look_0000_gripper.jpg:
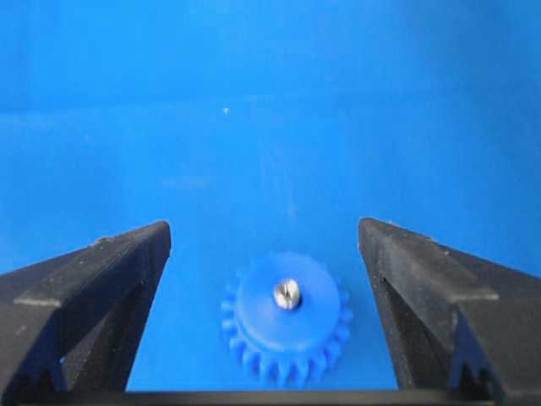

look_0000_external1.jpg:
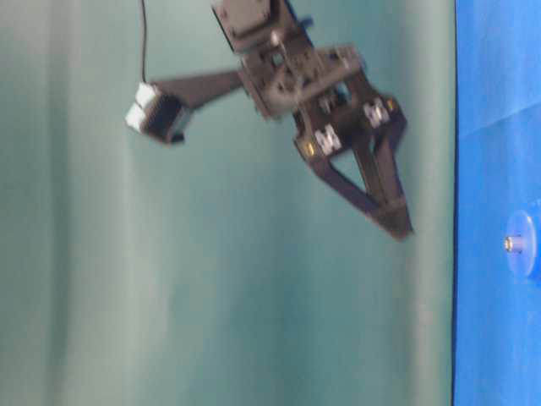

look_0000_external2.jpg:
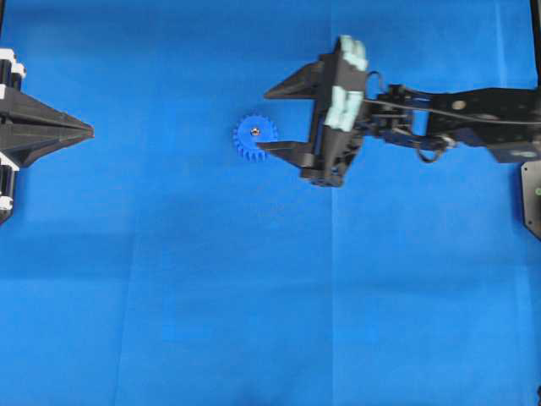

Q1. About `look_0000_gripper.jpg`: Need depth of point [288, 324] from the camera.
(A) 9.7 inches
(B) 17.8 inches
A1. A

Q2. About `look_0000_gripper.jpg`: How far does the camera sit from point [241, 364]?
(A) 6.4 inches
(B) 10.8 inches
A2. B

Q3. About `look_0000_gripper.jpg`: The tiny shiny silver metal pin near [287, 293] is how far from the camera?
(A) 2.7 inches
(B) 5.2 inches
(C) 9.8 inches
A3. C

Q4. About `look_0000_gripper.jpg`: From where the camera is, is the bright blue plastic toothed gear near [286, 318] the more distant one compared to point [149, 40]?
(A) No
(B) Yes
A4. A

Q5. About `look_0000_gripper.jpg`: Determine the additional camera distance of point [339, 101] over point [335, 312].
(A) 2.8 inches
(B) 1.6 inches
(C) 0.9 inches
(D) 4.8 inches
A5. D

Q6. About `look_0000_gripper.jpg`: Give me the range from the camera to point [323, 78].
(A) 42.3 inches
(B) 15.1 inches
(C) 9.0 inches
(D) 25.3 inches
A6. B

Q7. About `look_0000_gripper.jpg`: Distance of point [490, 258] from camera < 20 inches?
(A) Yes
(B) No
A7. A

